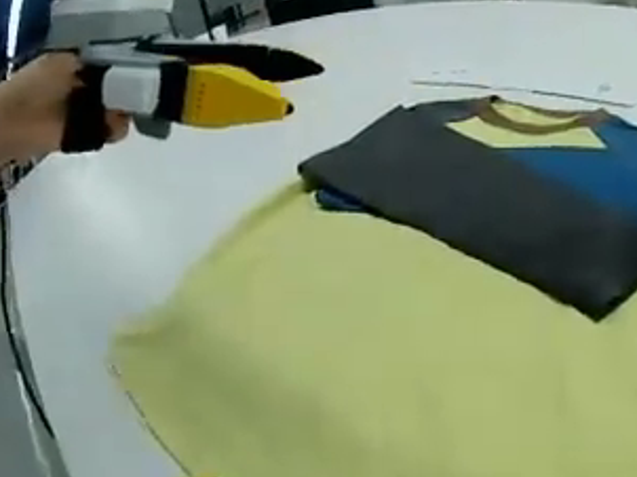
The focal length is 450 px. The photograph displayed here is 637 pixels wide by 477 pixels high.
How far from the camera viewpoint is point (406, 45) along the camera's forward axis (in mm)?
768

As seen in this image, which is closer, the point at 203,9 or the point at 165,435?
the point at 165,435

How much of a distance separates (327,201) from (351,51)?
0.577m

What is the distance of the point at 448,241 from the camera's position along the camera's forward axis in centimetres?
28.8

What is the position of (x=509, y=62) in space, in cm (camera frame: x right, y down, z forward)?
(24.9, -25.7, 55.1)

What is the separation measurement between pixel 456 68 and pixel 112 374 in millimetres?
557

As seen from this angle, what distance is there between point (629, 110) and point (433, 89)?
24.6 cm

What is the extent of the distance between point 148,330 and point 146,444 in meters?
0.109

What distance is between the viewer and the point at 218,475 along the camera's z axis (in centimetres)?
21.5

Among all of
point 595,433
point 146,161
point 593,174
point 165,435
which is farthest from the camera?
point 146,161

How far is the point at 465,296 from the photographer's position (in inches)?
9.72

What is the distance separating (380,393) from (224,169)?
39.5 cm

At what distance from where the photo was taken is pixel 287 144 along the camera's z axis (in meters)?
0.534

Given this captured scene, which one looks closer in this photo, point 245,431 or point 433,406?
point 433,406

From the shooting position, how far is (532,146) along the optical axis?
0.348 metres

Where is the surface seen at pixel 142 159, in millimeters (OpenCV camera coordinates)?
(-328, -144, 758)

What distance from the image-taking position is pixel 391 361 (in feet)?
0.756

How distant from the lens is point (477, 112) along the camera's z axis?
0.430 meters

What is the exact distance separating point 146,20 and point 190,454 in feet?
0.824

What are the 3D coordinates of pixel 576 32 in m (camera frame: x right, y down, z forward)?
(0.409, -0.375, 0.615)

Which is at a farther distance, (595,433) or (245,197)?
(245,197)

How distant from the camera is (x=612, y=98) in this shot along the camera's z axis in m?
0.389

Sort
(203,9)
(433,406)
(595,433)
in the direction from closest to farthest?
(595,433) < (433,406) < (203,9)
